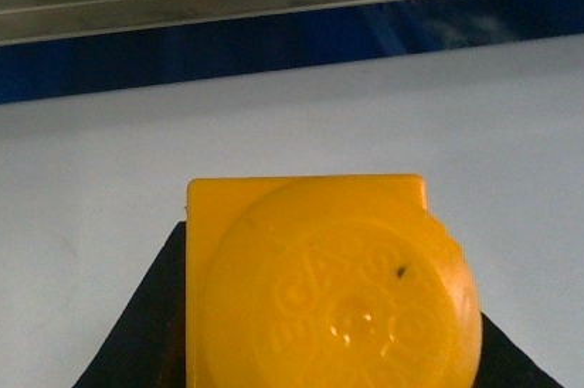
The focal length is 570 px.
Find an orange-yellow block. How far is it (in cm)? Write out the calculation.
Position in the image: (333, 306)
Opposite edges: (186, 310), (478, 310)
Apparent size = 478 − 186 = 292 px
Physical size ≈ 3.3 cm
Distance from the camera = focal length × physical size / apparent size = 570 × 3.3 / 292 = 6.4 cm
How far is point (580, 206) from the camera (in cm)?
30.8
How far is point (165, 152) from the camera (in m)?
0.34
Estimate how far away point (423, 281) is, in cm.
6.3
